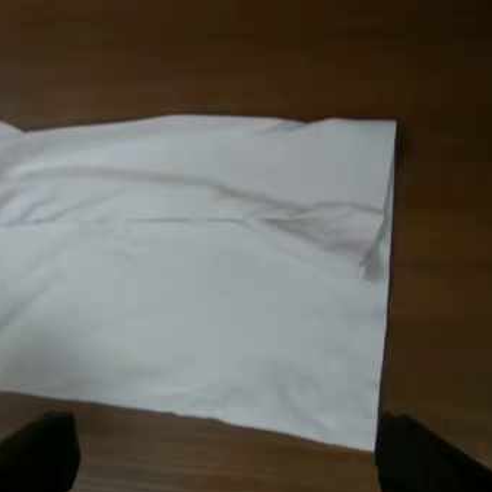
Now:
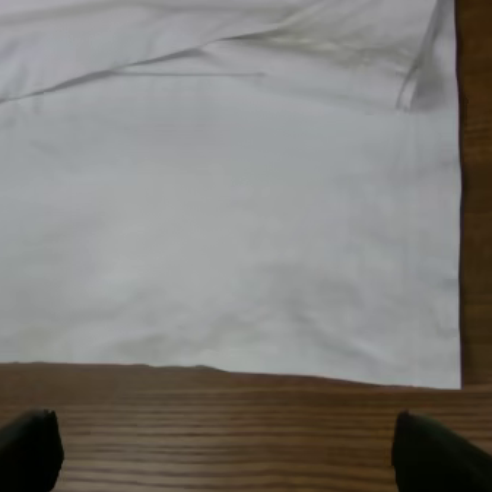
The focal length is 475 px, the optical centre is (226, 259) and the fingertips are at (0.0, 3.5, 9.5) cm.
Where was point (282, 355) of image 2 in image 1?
[267, 417]
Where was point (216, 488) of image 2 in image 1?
out of view
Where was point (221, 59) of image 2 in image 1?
[255, 228]
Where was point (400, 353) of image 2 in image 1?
[341, 425]
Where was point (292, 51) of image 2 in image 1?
[299, 235]
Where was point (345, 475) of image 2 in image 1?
out of view
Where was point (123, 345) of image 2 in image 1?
[158, 397]
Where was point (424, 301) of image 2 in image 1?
[358, 394]
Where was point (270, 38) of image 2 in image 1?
[286, 223]
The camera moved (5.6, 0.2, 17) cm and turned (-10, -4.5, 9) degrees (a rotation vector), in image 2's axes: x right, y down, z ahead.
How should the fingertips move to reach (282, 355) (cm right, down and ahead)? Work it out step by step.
Match in image 1: (267, 417)
Lens distortion: small
With the camera's turn undone = (267, 417) rotated by (10, 4.5, -9) degrees = (320, 320)
Disparity in x = 320 - 282 = 38 px
Pixels from centre = 320 - 226 = 94 px
Depth = (focal length × move right - pixels from centre × move ahead) / disparity = (475 × 5.6 - 94 × 17) / 38 = (2660 - 1598) / 38 = 1062 / 38 = 27.9 cm
Right of the camera = (x - centre x) × depth / focal length = (282 - 226) × 27.9 / 475 = 3.3 cm
Down from the camera = (y - centre y) × depth / focal length = (355 - 259) × 27.9 / 475 = 5.6 cm
From the fingertips = (right, down, depth) - fingertips = (3.3, 5.6, 27.9) - (0.0, 3.5, 9.5) = (3.3, 2.1, 18.4) cm
Between the fingers? no
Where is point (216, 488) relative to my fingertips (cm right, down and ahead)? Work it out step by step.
Match in image 1: out of view, so can't triangulate
Depth by eye ≈ 30.3 cm
Right of the camera = (x - centre x) × depth / focal length = (216 - 226) × 30.3 / 475 = -0.6 cm
Down from the camera = (y - centre y) × depth / focal length = (488 - 259) × 30.3 / 475 = 14.6 cm
From the fingertips = (right, down, depth) - fingertips = (-0.6, 14.6, 30.3) - (0.0, 3.5, 9.5) = (-0.6, 11.1, 20.8) cm
Between the fingers? no
